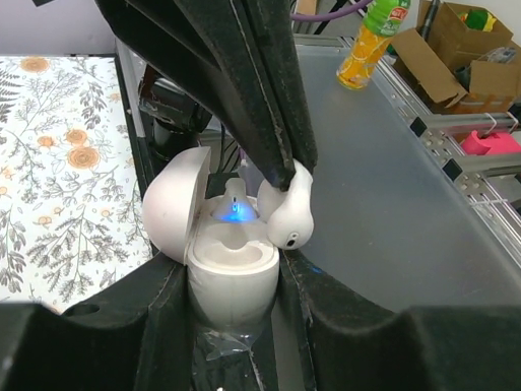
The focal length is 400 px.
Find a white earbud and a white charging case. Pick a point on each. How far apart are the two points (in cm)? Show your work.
White earbud: pixel (284, 212), depth ≈ 10.7 cm
White charging case: pixel (231, 258), depth ≈ 10.1 cm
Offset across the image ≈ 1.8 cm
Depth offset = 10.7 − 10.1 = 0.6 cm
Distance = √(offset across the image² + depth offset²) = √(1.8² + 0.6²) = 1.9 cm
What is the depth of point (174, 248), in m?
0.100
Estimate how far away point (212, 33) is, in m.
0.088
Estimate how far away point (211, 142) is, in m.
0.591
